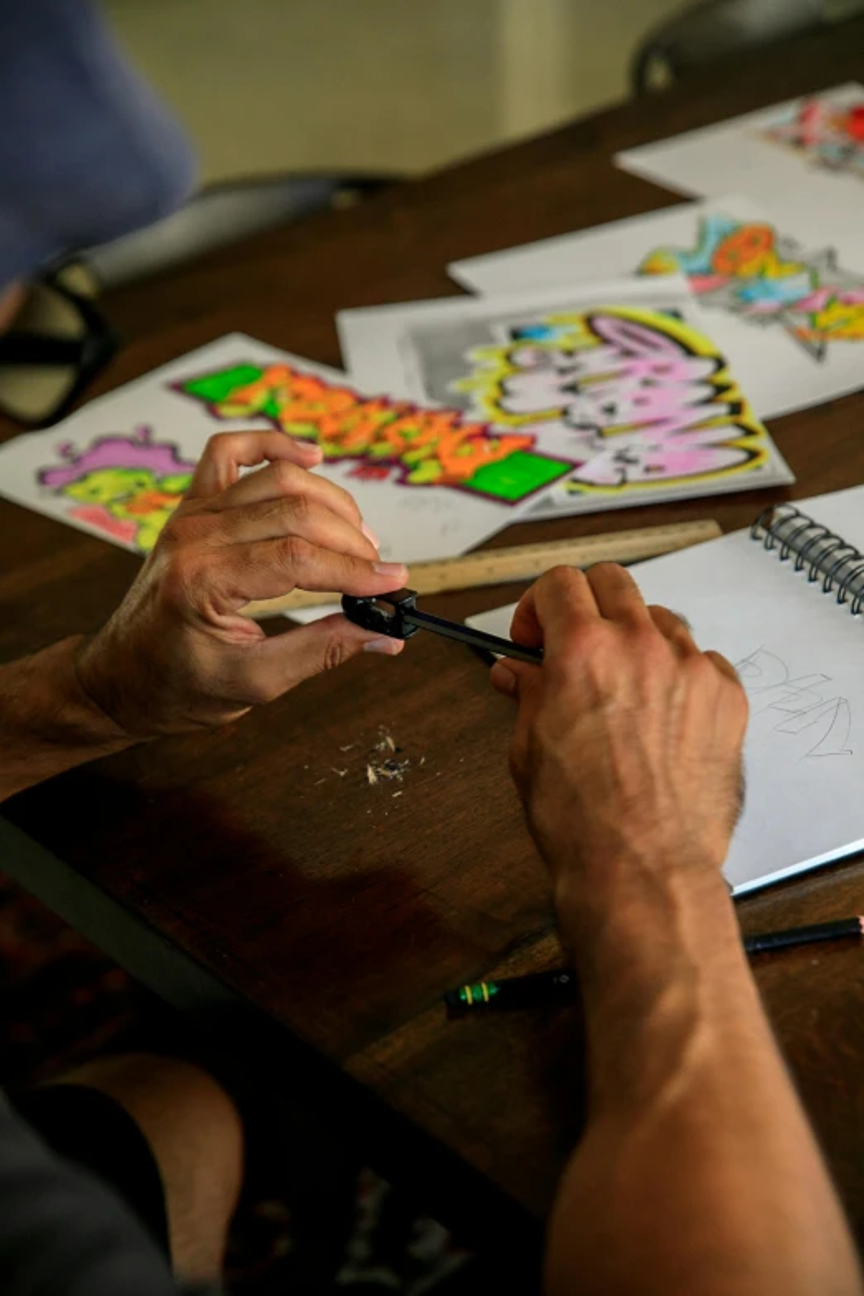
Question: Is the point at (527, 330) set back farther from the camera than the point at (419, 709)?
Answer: yep

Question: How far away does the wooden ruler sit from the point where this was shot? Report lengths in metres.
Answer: 1.16

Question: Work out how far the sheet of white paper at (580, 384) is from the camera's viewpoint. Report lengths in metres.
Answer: 1.31

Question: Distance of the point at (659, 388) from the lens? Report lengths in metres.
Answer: 1.30

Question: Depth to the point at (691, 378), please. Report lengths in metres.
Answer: 1.30

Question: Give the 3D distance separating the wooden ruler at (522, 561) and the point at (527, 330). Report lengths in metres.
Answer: 0.27

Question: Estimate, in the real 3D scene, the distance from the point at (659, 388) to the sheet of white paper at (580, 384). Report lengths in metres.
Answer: 0.05

